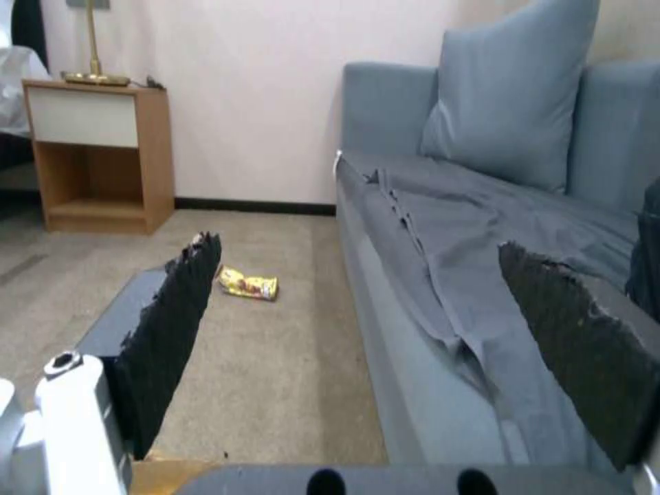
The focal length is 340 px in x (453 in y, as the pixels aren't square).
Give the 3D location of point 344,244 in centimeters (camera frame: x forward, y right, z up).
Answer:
(116.3, 4.8, 1.2)

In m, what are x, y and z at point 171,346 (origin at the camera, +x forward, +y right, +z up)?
(0.086, -0.041, -0.019)

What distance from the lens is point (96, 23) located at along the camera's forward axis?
4.939 feet

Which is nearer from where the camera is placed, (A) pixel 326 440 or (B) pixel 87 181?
(A) pixel 326 440

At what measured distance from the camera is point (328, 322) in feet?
3.312

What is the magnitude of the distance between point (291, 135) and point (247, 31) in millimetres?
405

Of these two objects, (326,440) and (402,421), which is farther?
(326,440)

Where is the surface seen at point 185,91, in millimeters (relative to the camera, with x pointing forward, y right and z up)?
(1599, -694, 569)

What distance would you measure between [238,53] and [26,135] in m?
0.875

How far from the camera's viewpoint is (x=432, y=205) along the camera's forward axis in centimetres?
73.8

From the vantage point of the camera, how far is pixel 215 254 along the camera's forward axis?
0.117 metres

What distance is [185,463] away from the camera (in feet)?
1.756

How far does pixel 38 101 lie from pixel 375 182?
127.8 cm

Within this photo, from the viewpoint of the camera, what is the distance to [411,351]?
16.10 inches

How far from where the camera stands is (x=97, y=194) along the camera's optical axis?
61.57 inches

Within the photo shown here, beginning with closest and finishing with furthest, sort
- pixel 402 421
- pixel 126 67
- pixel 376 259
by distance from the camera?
1. pixel 402 421
2. pixel 376 259
3. pixel 126 67

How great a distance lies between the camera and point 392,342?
473 millimetres

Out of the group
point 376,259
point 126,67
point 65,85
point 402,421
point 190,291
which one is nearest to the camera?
point 190,291

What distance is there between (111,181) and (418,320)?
1667 millimetres

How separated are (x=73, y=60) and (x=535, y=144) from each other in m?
1.911

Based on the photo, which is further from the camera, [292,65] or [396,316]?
[292,65]

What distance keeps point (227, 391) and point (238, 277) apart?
1.352 feet

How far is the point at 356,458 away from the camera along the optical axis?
2.112ft
